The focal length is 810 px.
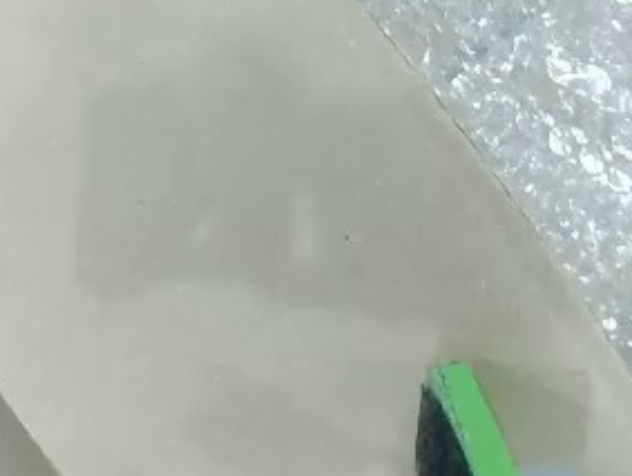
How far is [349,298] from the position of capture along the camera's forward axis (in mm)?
154

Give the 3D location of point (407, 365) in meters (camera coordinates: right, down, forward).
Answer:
(0.018, 0.024, 0.154)

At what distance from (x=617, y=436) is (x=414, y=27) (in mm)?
134

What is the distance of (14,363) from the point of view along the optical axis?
0.613 ft

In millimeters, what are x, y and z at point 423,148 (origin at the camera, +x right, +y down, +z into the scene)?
(19, -16, 142)

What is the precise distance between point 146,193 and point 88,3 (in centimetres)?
4.1

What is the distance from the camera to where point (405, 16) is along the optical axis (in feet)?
0.759

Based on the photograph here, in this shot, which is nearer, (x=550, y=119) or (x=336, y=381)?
(x=336, y=381)

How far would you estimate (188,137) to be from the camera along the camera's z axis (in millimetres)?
156

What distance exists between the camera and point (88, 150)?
0.164m

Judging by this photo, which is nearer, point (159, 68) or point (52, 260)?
point (159, 68)

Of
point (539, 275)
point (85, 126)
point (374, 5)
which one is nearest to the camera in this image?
point (539, 275)

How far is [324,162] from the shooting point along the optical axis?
0.149 meters

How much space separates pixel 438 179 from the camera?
0.469 feet

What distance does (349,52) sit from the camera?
14.2 centimetres

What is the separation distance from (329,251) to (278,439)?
1.72 inches

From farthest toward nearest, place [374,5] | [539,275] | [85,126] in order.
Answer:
[374,5] > [85,126] > [539,275]

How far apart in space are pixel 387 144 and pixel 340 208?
1.5 cm

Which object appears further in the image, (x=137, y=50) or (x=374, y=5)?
(x=374, y=5)

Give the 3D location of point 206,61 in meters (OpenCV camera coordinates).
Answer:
(-0.020, -0.034, 0.150)

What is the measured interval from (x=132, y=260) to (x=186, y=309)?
0.61 inches

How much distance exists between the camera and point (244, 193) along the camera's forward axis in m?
0.155

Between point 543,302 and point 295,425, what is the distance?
2.24 inches
